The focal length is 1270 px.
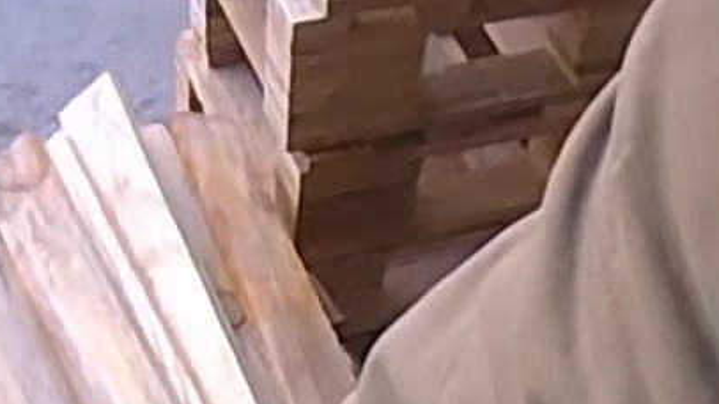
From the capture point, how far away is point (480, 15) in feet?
3.31

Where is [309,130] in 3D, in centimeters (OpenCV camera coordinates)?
(-4.1, -5.8, 101.9)

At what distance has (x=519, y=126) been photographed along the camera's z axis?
1113 millimetres

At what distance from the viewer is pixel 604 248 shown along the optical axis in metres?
0.29

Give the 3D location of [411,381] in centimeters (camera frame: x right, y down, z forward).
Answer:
(1.4, 5.0, 35.3)

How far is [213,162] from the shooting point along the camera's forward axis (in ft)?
3.48

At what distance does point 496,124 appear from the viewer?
110.2cm

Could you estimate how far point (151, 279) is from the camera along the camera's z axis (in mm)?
956

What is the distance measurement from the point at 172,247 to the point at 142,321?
0.06 m

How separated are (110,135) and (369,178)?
8.68 inches

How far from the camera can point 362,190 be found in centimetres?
108.6

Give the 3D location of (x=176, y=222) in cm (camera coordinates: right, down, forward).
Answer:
(-13.8, 1.5, 95.3)

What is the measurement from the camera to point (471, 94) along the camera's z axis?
3.557 ft

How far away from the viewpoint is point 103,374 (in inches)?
35.28
